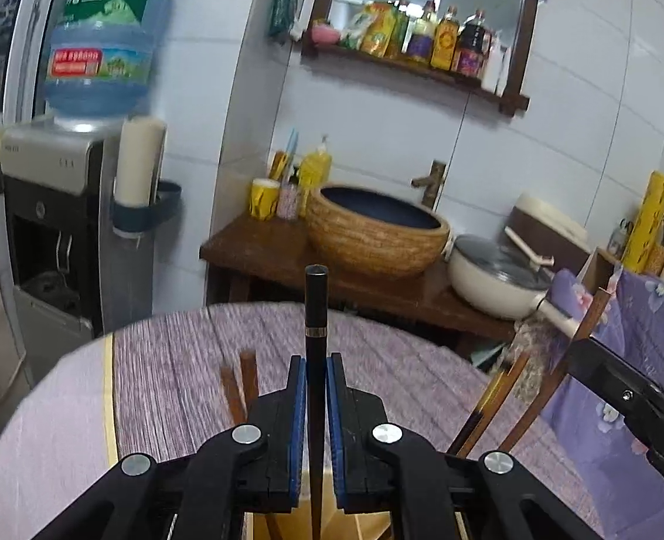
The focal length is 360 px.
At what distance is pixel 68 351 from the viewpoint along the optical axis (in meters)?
0.702

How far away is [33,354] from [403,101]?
1363 millimetres

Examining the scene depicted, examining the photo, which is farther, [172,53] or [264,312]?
[172,53]

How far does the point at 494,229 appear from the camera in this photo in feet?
3.818

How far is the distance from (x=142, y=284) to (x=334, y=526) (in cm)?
84.7

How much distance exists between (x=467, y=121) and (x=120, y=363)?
3.726ft

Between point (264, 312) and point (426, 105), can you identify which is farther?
point (426, 105)

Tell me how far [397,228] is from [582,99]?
0.914m

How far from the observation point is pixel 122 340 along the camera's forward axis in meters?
0.449

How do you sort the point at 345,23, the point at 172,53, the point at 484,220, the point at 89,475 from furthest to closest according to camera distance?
the point at 484,220 > the point at 345,23 > the point at 172,53 > the point at 89,475

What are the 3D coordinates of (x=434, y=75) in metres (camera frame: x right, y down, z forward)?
(0.308, -0.572, 0.920)

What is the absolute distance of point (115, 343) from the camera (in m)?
0.437

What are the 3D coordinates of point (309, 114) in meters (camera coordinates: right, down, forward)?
(-0.070, -0.506, 1.091)

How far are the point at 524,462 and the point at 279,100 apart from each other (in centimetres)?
115.5

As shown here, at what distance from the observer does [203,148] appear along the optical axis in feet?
2.552

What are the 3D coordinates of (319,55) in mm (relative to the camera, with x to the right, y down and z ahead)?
(-33, -691, 1012)

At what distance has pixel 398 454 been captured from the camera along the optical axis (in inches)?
2.76

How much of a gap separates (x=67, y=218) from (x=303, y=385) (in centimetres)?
72.1

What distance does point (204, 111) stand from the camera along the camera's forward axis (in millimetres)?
740

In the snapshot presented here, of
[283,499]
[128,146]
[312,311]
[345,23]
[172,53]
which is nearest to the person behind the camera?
[283,499]

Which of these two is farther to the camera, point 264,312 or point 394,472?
point 264,312

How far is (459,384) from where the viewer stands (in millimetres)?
565

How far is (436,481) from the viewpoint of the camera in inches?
2.43
